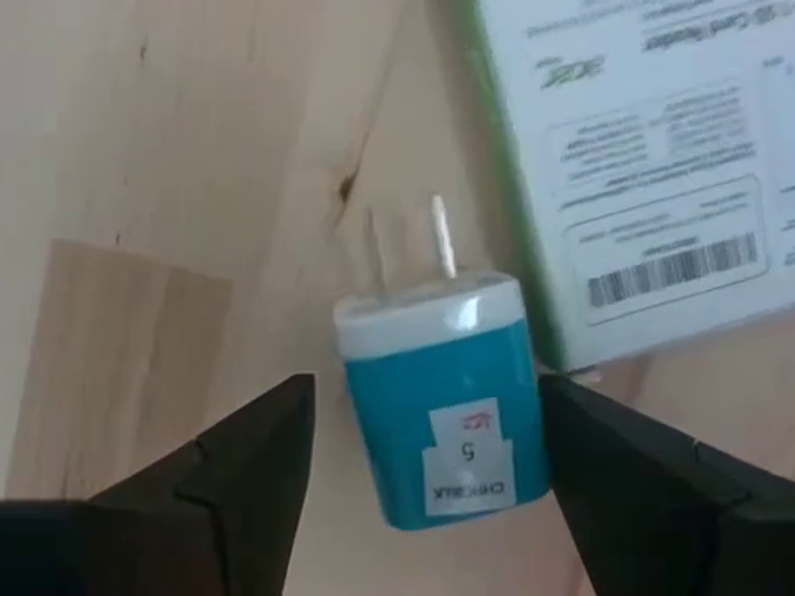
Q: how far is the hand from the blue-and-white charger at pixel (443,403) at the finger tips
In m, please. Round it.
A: 0.02 m
